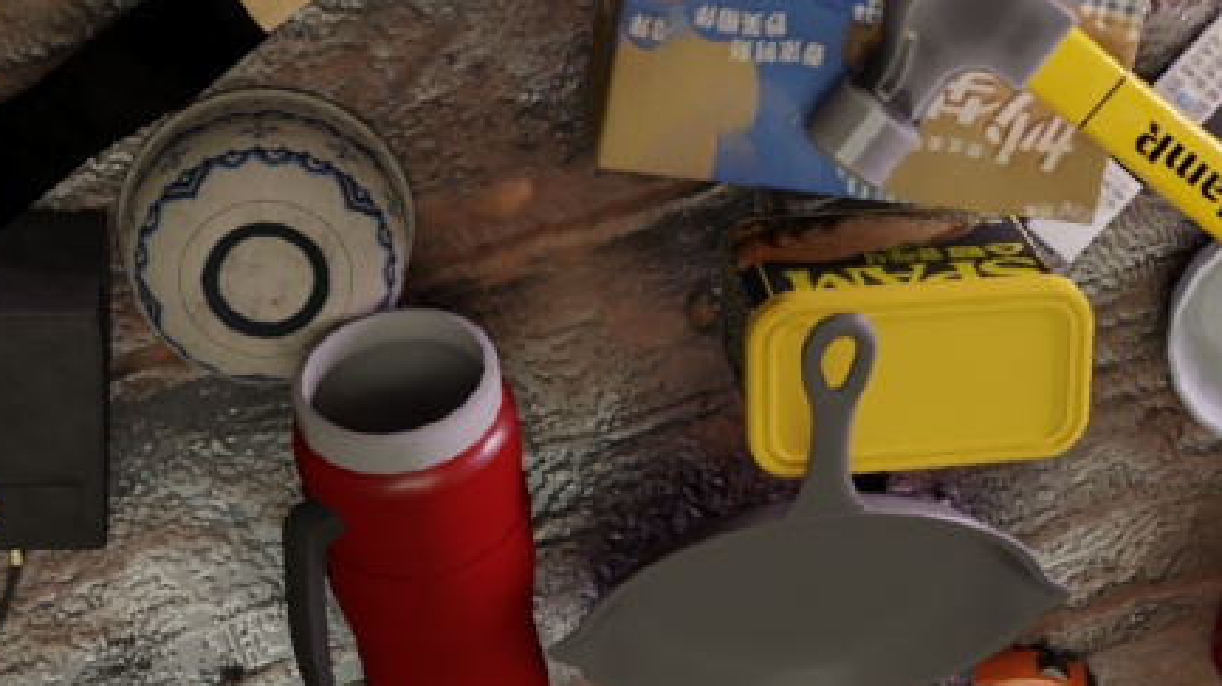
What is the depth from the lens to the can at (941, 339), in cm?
104.4
